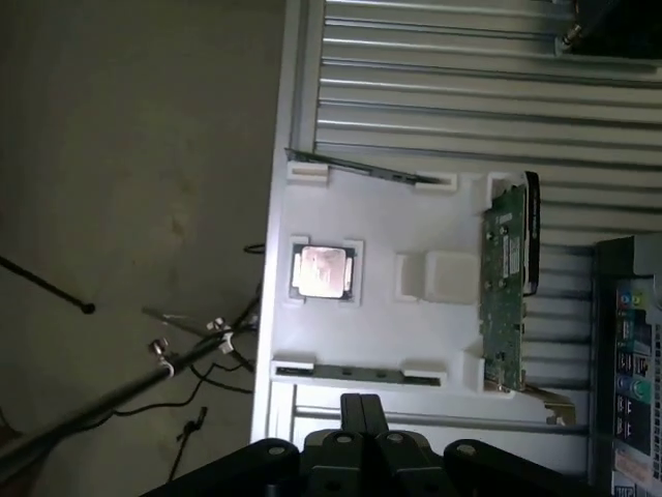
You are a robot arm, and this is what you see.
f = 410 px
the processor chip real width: 0.05 meters
